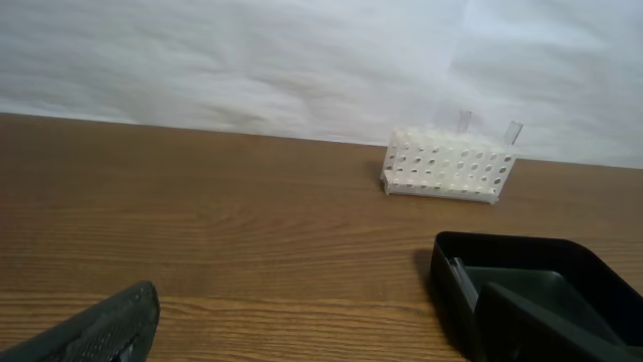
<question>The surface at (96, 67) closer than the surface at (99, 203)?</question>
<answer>no</answer>
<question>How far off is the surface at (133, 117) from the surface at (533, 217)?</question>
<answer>70.8 centimetres</answer>
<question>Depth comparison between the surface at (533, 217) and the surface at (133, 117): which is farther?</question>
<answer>the surface at (133, 117)</answer>
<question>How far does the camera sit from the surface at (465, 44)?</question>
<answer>56.8 centimetres</answer>
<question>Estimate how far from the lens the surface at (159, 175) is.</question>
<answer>46.5 centimetres</answer>
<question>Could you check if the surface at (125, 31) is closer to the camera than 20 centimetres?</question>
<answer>no</answer>
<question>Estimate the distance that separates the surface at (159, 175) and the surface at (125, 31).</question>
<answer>26.4 centimetres</answer>
